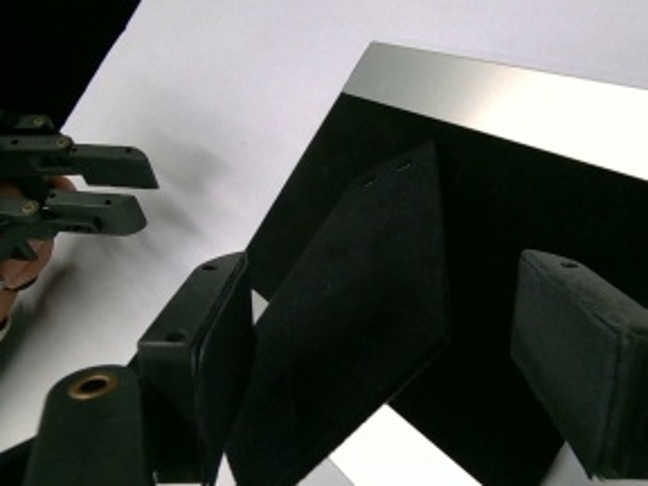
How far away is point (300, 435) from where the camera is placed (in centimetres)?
9.8

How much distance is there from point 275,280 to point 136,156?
0.332 feet

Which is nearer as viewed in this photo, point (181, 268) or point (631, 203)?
point (631, 203)

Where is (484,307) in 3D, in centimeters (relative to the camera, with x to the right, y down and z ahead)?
(5.3, 2.1, 15.9)

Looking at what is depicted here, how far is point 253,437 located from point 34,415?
0.269 m

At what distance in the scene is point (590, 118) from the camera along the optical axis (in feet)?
0.530

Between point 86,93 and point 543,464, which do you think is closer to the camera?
point 543,464

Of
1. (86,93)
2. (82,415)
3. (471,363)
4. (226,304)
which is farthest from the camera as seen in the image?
(86,93)

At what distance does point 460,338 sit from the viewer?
160 mm

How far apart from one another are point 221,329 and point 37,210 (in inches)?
7.42

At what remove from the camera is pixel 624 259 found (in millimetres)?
139

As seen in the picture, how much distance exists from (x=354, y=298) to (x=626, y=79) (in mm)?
120

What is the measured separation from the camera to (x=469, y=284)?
0.540 feet

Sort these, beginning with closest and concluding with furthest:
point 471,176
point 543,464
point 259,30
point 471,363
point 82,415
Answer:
point 82,415
point 543,464
point 471,363
point 471,176
point 259,30

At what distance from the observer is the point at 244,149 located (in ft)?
0.890

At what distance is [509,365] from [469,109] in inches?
3.98

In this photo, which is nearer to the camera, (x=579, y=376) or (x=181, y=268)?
(x=579, y=376)

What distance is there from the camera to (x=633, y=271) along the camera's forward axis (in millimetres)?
137

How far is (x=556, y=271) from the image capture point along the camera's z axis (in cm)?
8.8

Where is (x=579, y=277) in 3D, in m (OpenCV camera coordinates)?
(0.045, 0.006, 0.085)

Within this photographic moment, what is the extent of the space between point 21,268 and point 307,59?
20.7 cm

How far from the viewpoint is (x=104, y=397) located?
0.065 m

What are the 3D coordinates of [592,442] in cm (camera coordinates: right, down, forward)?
(4.1, 3.0, 7.2)
